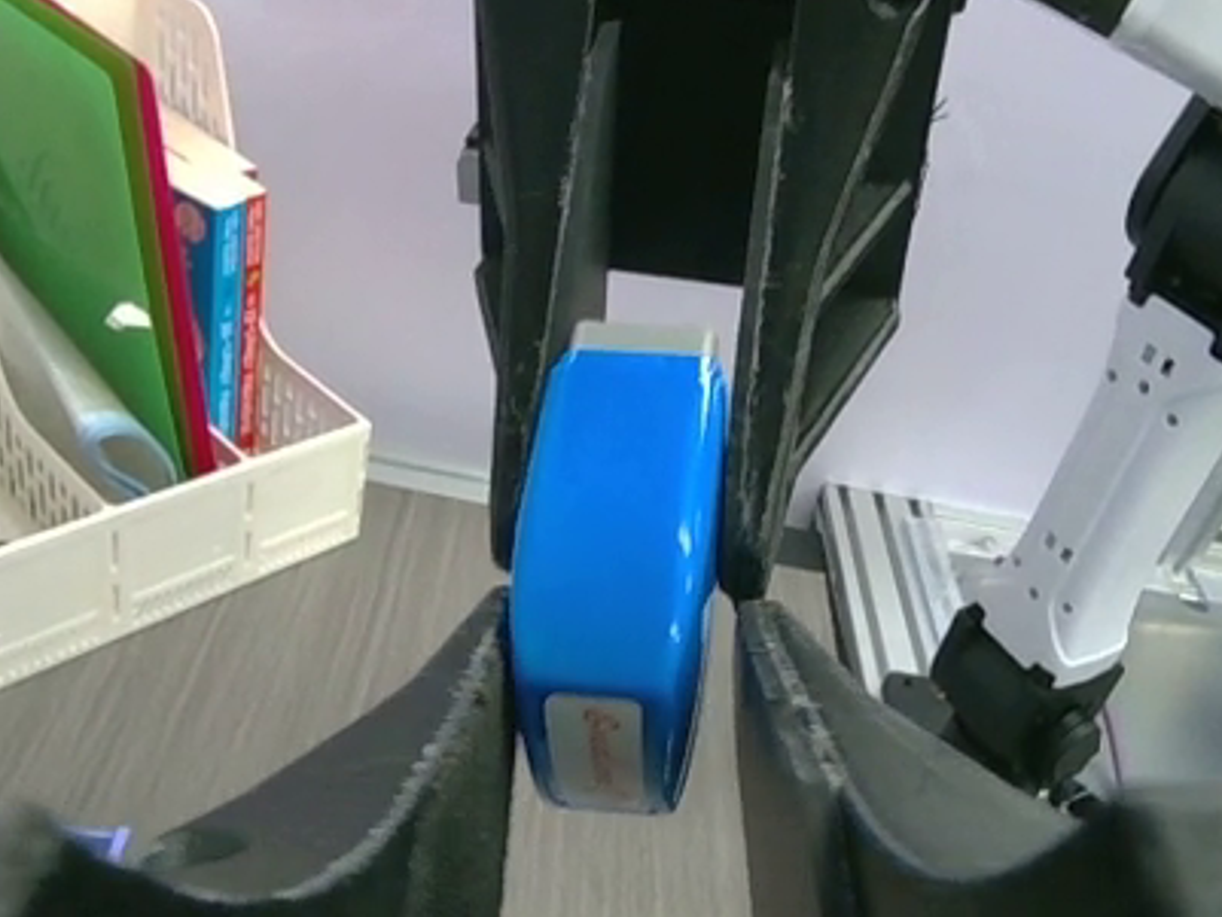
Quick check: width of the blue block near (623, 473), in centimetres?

2.2

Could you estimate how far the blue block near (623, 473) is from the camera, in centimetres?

13.4

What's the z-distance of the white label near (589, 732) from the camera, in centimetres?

13.2

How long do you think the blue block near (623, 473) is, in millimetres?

55

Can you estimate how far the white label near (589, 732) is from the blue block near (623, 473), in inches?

1.1

